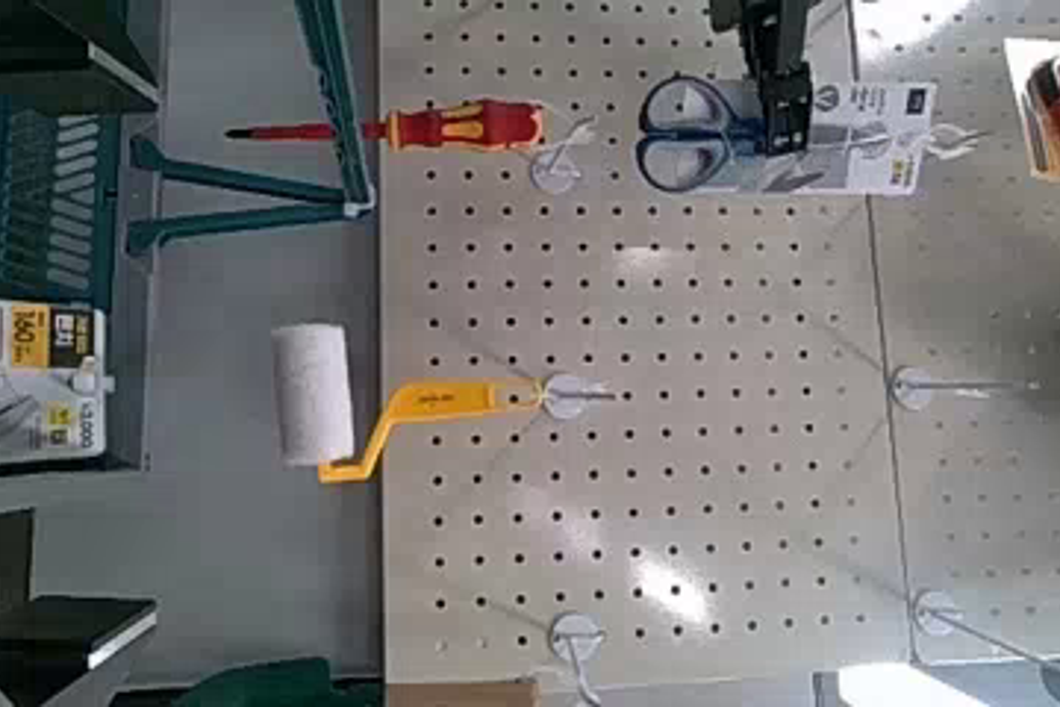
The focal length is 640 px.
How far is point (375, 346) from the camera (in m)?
0.502
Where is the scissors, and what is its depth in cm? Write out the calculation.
Location: (699, 136)
Endpoints: (665, 81), (715, 175)
Span in the image = sqrt((715 - 665)**2 + (175 - 81)**2) = 106 px
Physical span ~ 7.5 cm
Distance from the camera = focal length * physical span / span in the image = 640 * 7.5 / 106 = 45.3 cm
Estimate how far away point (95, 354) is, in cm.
30.4
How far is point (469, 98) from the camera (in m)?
0.502
